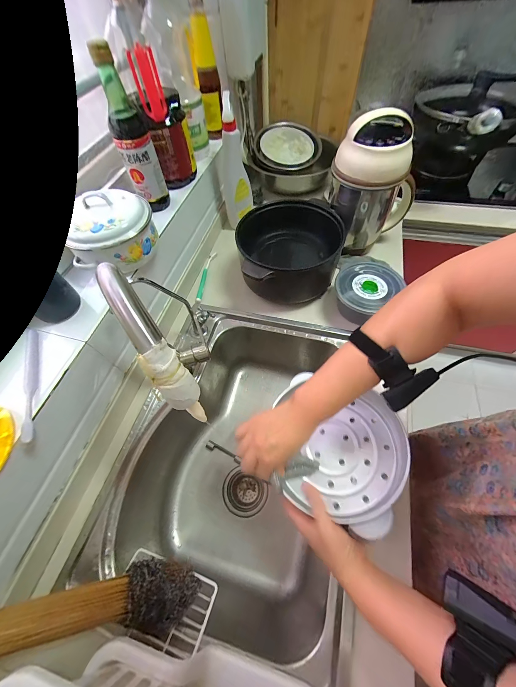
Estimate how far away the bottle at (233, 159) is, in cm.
71.7
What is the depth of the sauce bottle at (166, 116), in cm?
55.1
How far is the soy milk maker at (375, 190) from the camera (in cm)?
60.9
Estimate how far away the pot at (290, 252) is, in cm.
63.9
